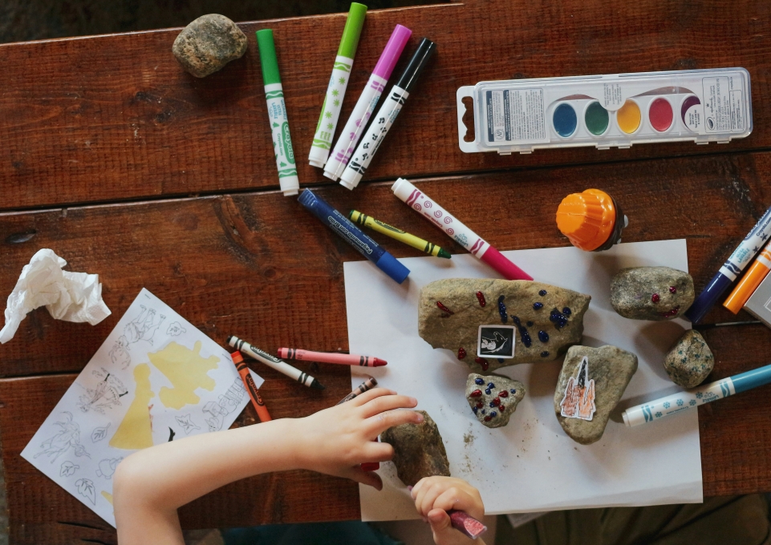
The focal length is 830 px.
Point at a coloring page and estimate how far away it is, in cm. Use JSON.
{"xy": [137, 400], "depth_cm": 69.4}
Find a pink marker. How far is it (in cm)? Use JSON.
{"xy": [366, 103], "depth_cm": 67.4}
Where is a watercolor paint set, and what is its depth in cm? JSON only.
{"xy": [606, 111], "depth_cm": 66.4}
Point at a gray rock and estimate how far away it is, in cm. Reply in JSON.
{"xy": [514, 315], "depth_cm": 66.2}
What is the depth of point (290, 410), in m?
0.689
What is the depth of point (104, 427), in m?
0.693
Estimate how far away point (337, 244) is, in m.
0.688
